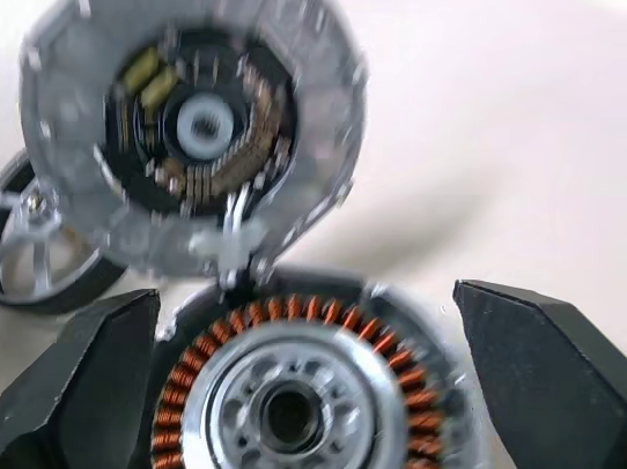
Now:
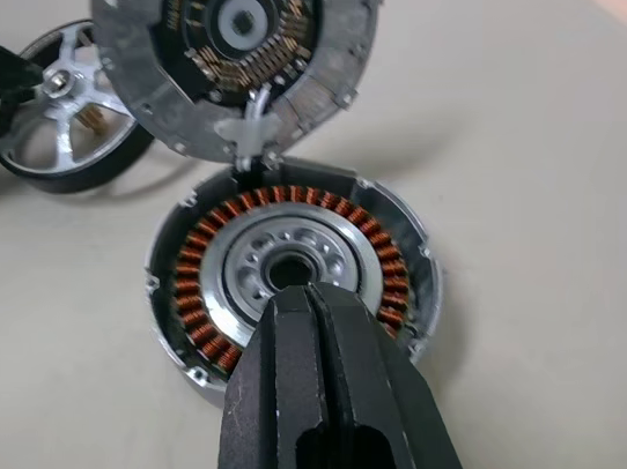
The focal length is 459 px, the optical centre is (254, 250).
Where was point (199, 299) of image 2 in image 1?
[180, 460]
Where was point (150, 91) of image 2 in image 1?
[108, 219]
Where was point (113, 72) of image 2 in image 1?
[61, 204]
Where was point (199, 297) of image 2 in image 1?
[180, 456]
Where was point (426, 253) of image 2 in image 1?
[457, 383]
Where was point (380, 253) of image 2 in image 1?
[401, 379]
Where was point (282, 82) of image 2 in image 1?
[260, 185]
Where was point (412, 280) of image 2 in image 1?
[447, 409]
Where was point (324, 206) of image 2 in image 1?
[327, 320]
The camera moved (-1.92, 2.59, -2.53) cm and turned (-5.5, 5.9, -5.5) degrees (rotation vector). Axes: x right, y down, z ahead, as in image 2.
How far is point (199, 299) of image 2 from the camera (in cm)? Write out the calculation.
Match in image 1: (180, 460)
Lens distortion: small
Corrected for the turn = (180, 460) rotated by (5.5, -5.9, 5.5) degrees = (117, 403)
Shift in y = 403 − 299 = 104 px
Pixels from centre = 403 − 250 = 153 px
Depth = (focal length × move down − pixels from centre × move ahead) / shift = (459 × 2.59 − 153 × (-2.53)) / 104 = (1188.81 − (-387.09)) / 104 = 1575.9 / 104 = 15.2 cm
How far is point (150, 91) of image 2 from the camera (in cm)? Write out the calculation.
Match in image 1: (108, 219)
Lens distortion: small
Corrected for the turn = (108, 219) rotated by (5.5, -5.9, 5.5) degrees = (58, 155)
Shift in x = 58 − 150 = -92 px
Pixels from centre = 58 − 254 = -196 px
Depth = (focal length × move right − pixels from centre × move ahead) / shift = (459 × (-1.92) − (-196) × (-2.53)) / (-92) = (-881.28 − 495.88) / (-92) = -1377.16 / (-92) = 15.0 cm
